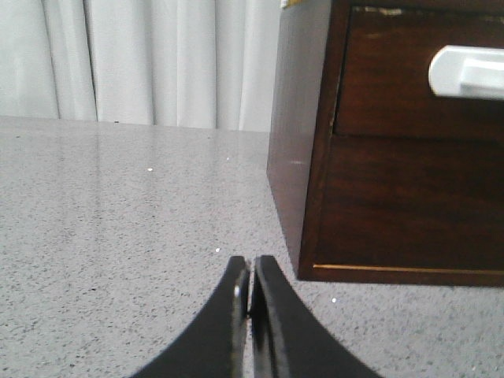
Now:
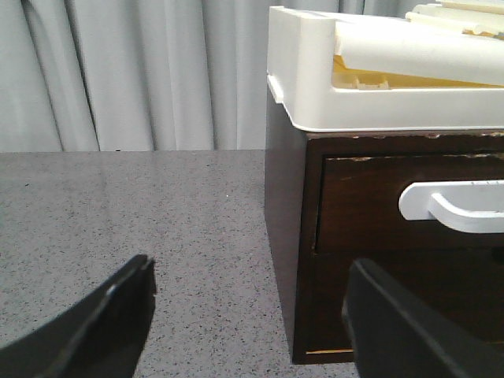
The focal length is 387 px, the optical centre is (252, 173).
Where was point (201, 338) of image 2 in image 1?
[195, 254]
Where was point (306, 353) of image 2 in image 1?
[314, 266]
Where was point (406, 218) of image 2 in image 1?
[436, 93]
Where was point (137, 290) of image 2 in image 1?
on the gripper
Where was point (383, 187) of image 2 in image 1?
[413, 51]
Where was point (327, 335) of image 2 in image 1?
[338, 244]
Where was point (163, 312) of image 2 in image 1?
[154, 232]
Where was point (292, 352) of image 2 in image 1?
[297, 266]
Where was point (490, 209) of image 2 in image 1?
out of view
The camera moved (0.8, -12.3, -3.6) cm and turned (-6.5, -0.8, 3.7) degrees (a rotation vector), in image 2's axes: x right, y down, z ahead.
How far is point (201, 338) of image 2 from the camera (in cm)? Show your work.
In image 1: (195, 254)
Lens distortion: small
Without the rotation = (195, 254) rotated by (6.5, 0.8, -3.7) degrees = (205, 212)
Disparity in y = 212 - 338 = -126 px
Pixels from centre = 212 - 173 = 39 px
Depth = (focal length * move down - pixels from centre * move ahead) / disparity = (387 * (-12.3) - 39 * (-3.6)) / (-126) = (-4760.1 - (-140.4)) / (-126) = -4619.7 / (-126) = 36.7 cm
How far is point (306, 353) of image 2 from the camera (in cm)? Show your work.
In image 1: (314, 266)
Lens distortion: small
Without the rotation = (314, 266) rotated by (6.5, 0.8, -3.7) degrees = (323, 217)
Disparity in y = 217 - 353 = -136 px
Pixels from centre = 217 - 173 = 44 px
Depth = (focal length * move down - pixels from centre * move ahead) / disparity = (387 * (-12.3) - 44 * (-3.6)) / (-136) = (-4760.1 - (-158.4)) / (-136) = -4601.7 / (-136) = 33.8 cm
